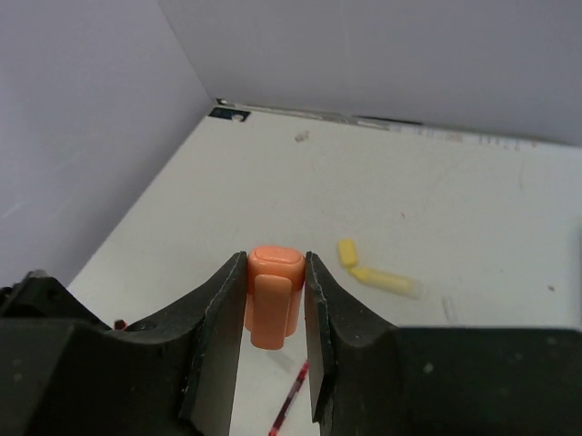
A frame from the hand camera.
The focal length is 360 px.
**Estimate how far from the lens pixel x=282, y=136 is. Use a full sentence.**
From where the picture was taken, pixel x=282, y=136 is about 71.5 centimetres away.

**Distance of pixel x=192, y=408 from the lens? Use a full sentence.**
The distance between the lens and pixel x=192, y=408 is 6.6 centimetres.

**how far between the orange marker cap at x=275, y=294 and pixel x=344, y=143
Use a full sentence.**
As the crow flies, the orange marker cap at x=275, y=294 to pixel x=344, y=143 is 55.9 centimetres.

**How far apart, point to point, are the red pen at x=289, y=400 and pixel x=128, y=262? Use a full sentence.**
As the crow flies, the red pen at x=289, y=400 to pixel x=128, y=262 is 38.3 centimetres.

**how far away is pixel x=521, y=199 from the camera in this shot
Use a full sentence.**
The depth of pixel x=521, y=199 is 50.5 centimetres.

**How much distance lies between pixel x=192, y=408 and pixel x=121, y=58, point to point? Use a full sentence.**
The vector from pixel x=192, y=408 to pixel x=121, y=58 has a length of 75.3 centimetres.

**Find the depth of pixel x=344, y=143. Use a full sentence.**
Pixel x=344, y=143 is at a depth of 66.0 centimetres.

**Check whether the orange marker cap at x=275, y=294 lies at a greater depth than the red pen at x=289, y=400. Write 1 for yes and 0 for no.**
0

